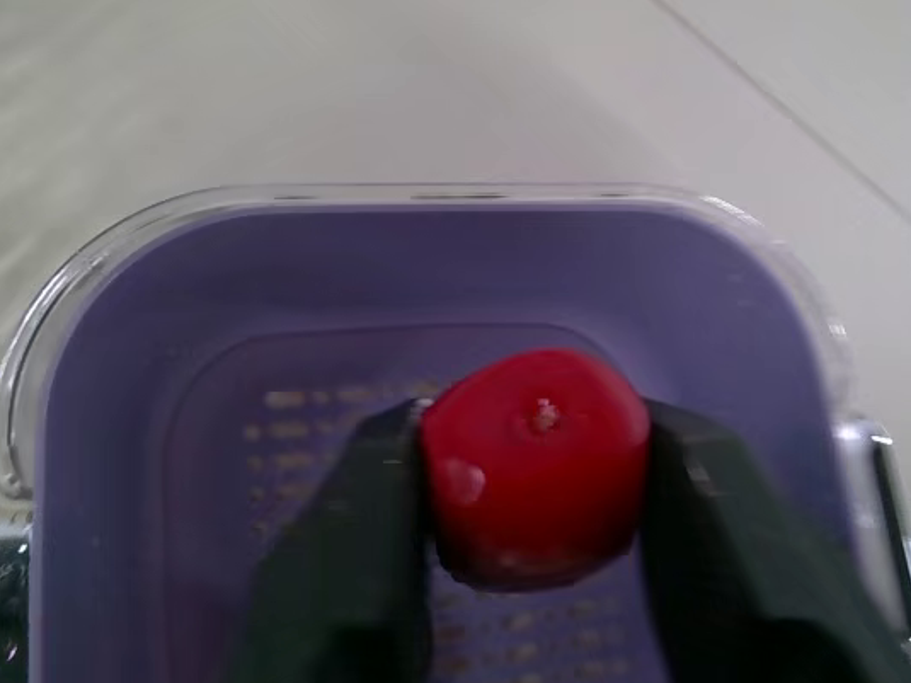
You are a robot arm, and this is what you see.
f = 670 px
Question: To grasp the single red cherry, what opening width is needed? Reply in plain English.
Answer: It's about 26 mm across.

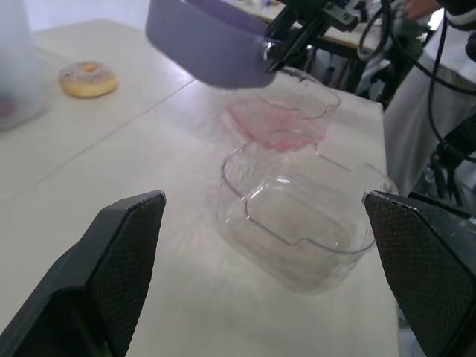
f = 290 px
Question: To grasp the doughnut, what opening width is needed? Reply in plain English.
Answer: It's about 85 mm across.

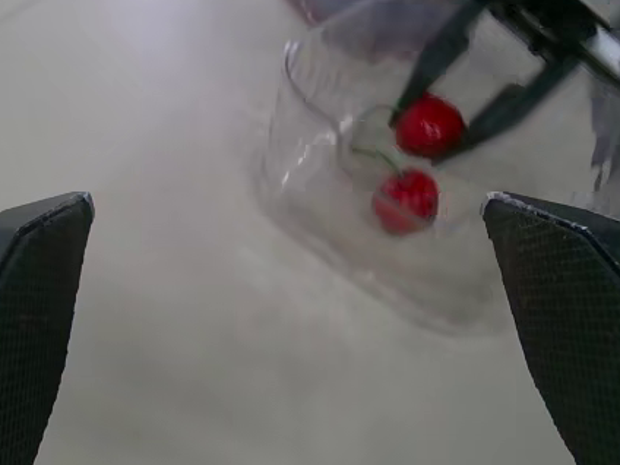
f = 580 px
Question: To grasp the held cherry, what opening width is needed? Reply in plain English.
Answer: It's about 31 mm across.

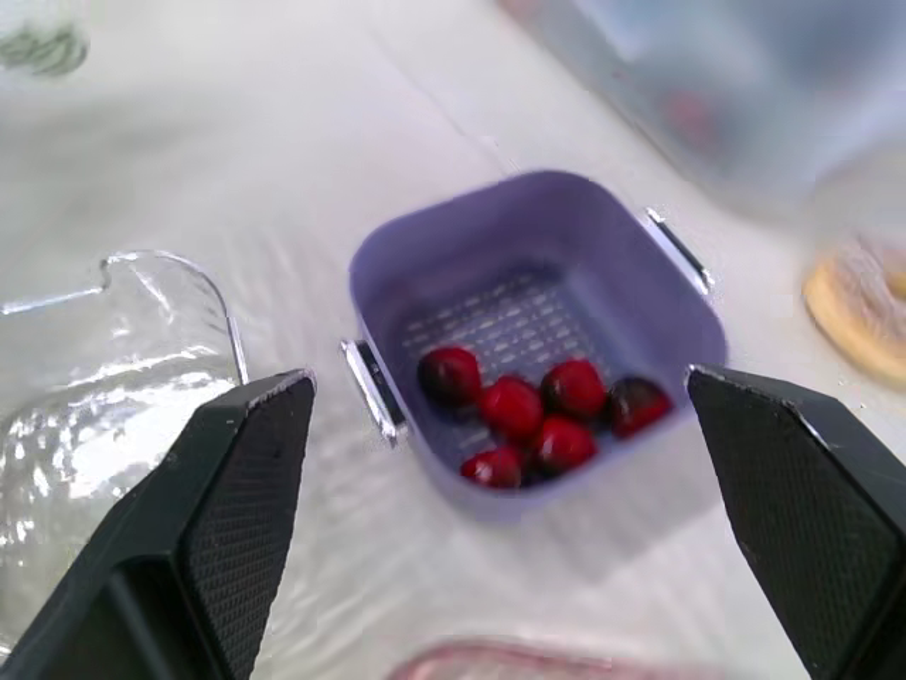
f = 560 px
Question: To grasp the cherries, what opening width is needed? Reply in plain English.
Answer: It's about 30 mm across.

